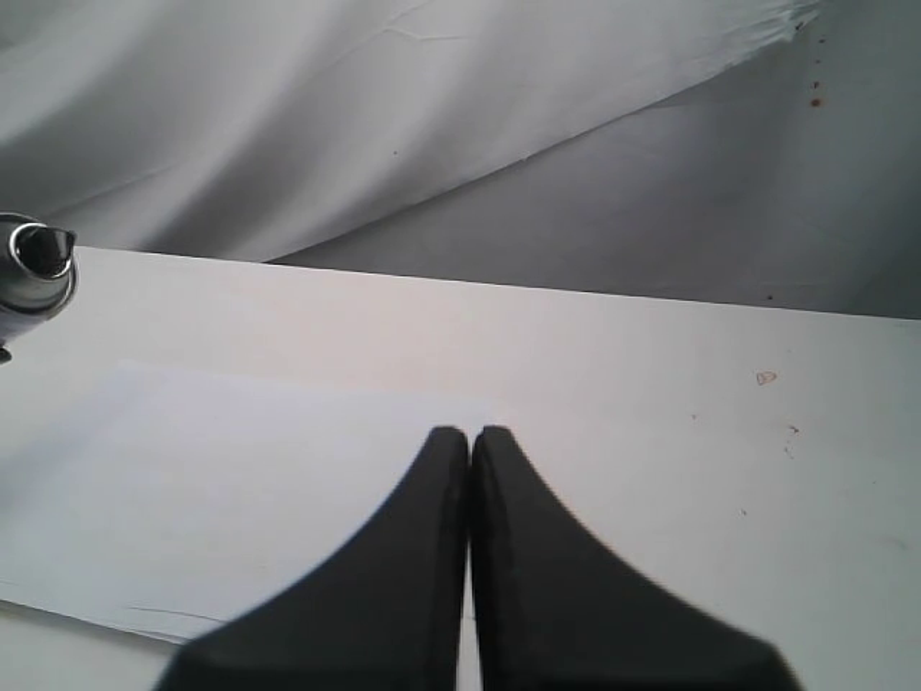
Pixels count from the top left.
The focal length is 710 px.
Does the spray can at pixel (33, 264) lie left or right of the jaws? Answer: Left.
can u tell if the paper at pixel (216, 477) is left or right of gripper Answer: Left.
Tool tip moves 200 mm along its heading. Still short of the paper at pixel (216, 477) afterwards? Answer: Yep.
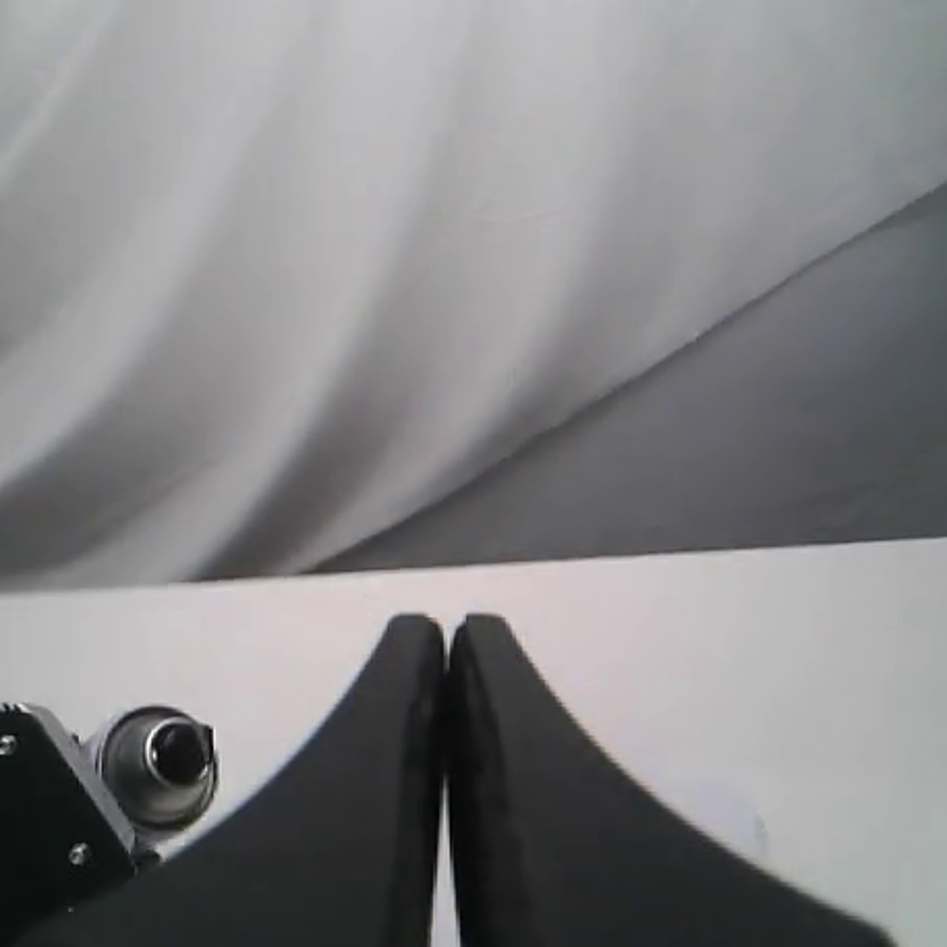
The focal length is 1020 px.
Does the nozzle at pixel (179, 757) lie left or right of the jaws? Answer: Left.
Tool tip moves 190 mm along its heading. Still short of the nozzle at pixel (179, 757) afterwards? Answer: Yep.
